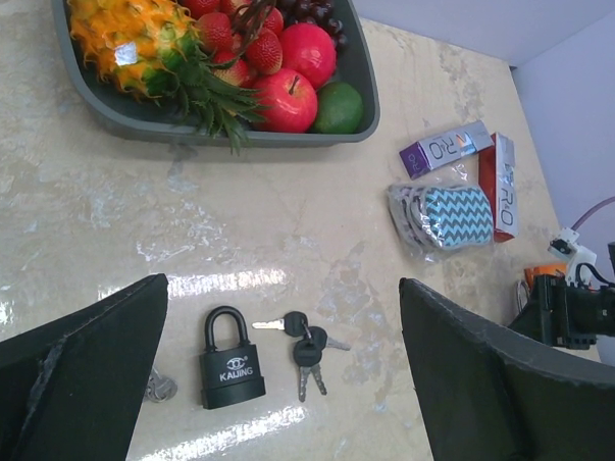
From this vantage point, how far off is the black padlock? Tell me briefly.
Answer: Somewhere near 35.6 centimetres.
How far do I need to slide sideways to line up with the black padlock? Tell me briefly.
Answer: Roughly 5.6 centimetres left for the black padlock.
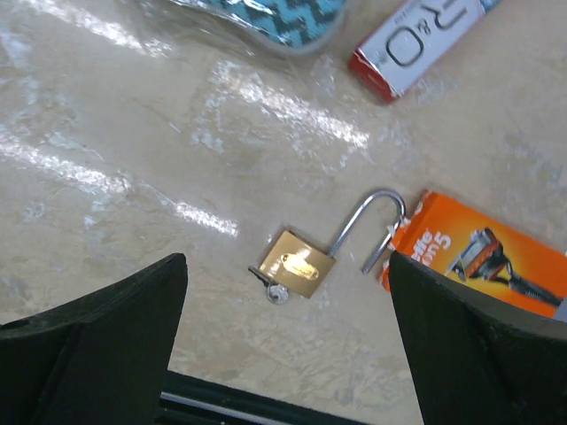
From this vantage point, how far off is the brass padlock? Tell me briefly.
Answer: Somewhere near 31.4 centimetres.
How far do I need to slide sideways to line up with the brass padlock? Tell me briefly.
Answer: Roughly 0.5 centimetres right for the brass padlock.
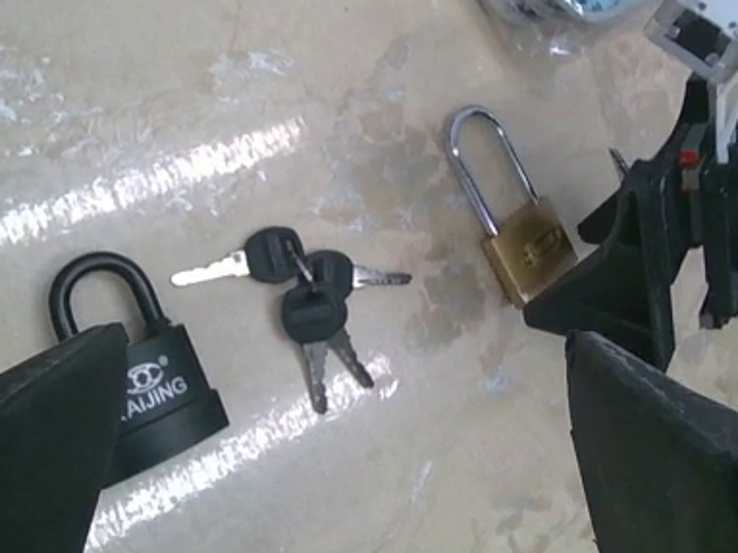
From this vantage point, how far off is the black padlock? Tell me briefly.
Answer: Somewhere near 29.9 centimetres.
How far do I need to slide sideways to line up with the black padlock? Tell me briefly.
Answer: Roughly 7.6 centimetres left for the black padlock.
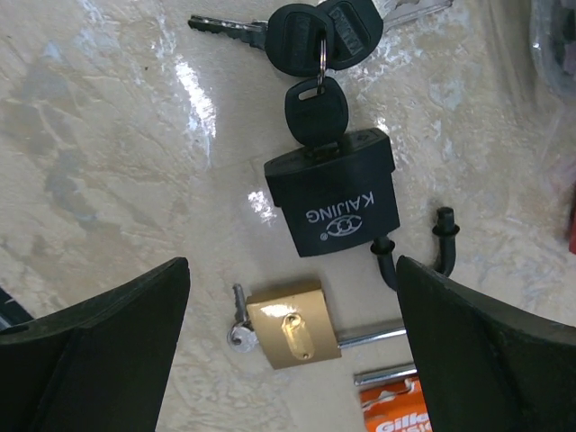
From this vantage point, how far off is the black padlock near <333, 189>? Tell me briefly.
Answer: Somewhere near 15.4 centimetres.
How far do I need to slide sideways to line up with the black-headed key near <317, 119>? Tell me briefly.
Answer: Roughly 1.1 centimetres right for the black-headed key near <317, 119>.
